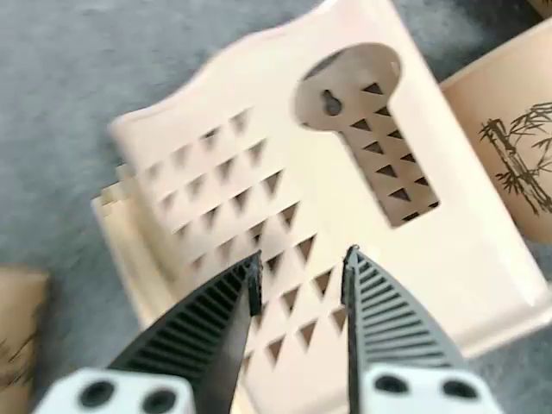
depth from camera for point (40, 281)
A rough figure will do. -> I'd estimate 25 cm.
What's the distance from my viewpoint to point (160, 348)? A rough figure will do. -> Roughly 9 cm from the viewpoint.
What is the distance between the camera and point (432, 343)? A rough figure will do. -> 9 cm from the camera.
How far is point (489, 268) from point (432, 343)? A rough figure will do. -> Roughly 10 cm in a straight line.
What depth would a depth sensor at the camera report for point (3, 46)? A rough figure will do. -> 28 cm or so.
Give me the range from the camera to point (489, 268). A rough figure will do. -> It's 17 cm away.
